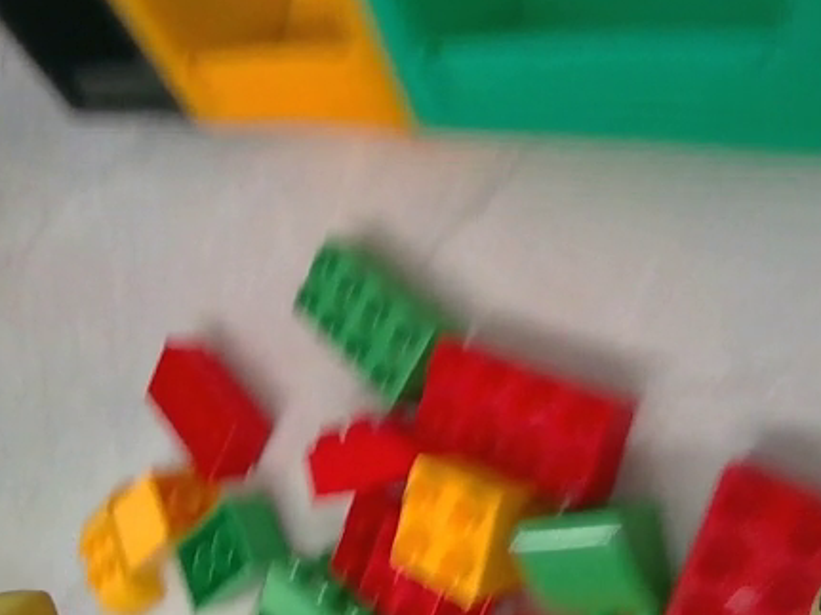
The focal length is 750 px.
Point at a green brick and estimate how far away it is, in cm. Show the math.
Location: (593, 564)
Opposite edges: (526, 584), (667, 563)
Apparent size = √((667 - 526)² + (584 - 563)²) = 143 px
Actual size ≈ 3.9 cm
Distance from the camera = focal length × actual size / apparent size = 750 × 3.9 / 143 = 20.5 cm
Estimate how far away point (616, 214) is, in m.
0.225
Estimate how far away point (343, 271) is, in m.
0.271
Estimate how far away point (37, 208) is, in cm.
48.0
